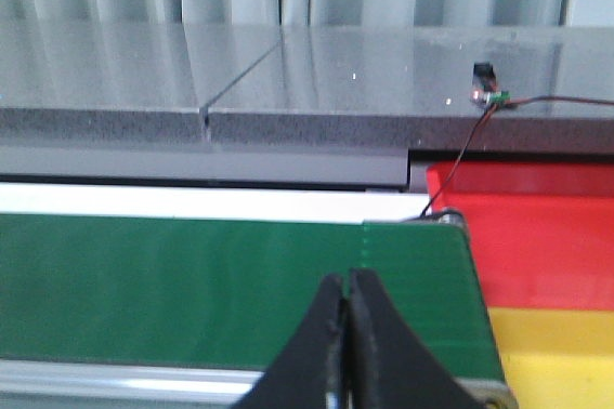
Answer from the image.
Q: What forward distance along the gripper's axis separates the fingertips from the yellow tray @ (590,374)?
Options: 6.4 cm | 10.9 cm | 18.5 cm
A: 18.5 cm
Q: Find how much the yellow tray is above or below the end effector axis, per the wrist camera.
Options: down by 17.9 cm | up by 17.9 cm
A: down by 17.9 cm
Q: How far across, left or right, is the yellow tray from the jaws?
Options: right by 15.7 cm | left by 15.7 cm
A: right by 15.7 cm
